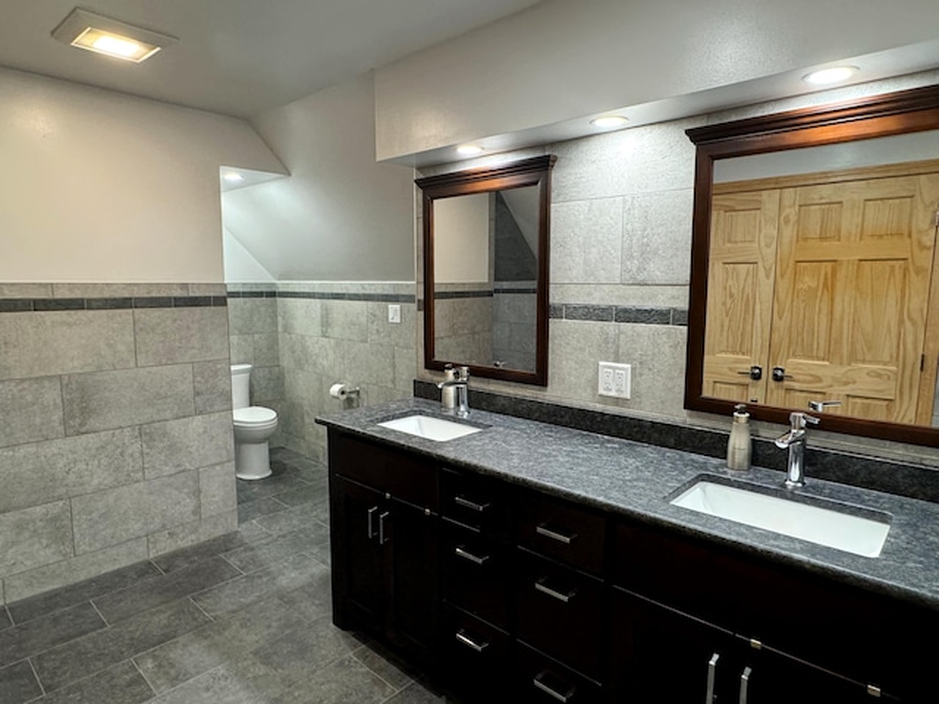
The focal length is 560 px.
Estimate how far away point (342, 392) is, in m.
3.822
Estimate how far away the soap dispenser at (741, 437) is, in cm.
163.5
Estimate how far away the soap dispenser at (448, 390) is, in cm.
242.0
